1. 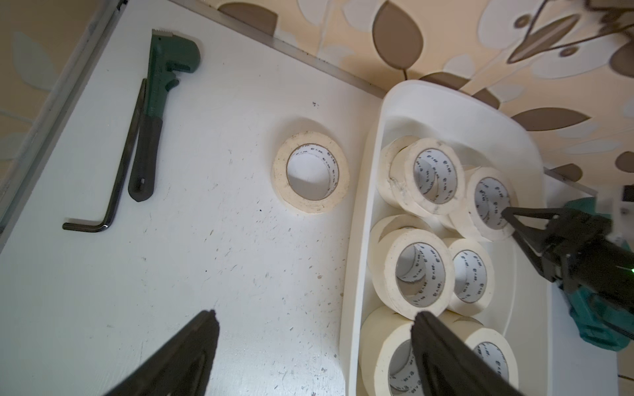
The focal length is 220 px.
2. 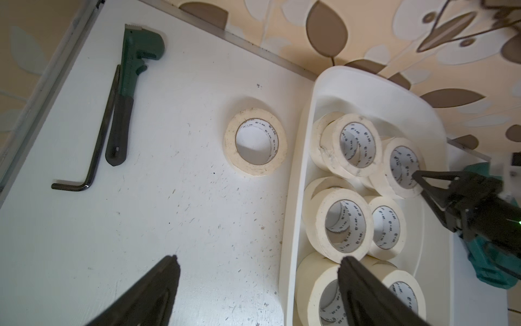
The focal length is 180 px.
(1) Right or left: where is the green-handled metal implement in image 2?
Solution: left
